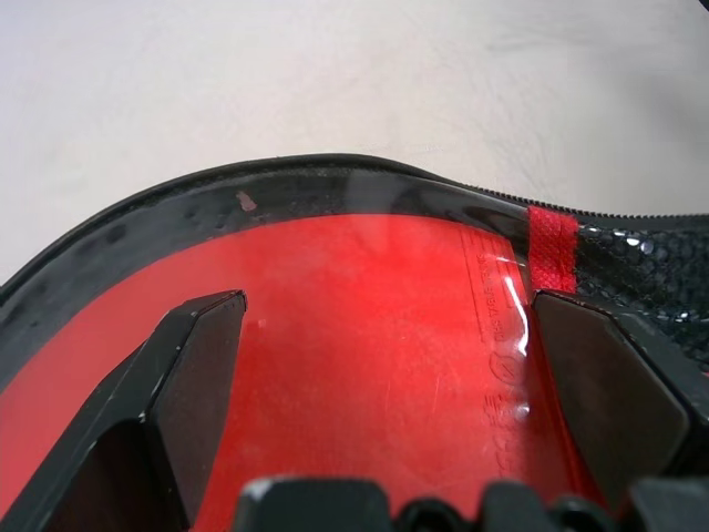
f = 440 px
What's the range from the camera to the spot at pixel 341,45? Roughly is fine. Roughly 23 centimeters from the viewpoint.
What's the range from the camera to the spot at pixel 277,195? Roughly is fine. Roughly 13 centimeters from the viewpoint.
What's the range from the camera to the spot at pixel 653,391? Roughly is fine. Roughly 6 centimeters from the viewpoint.
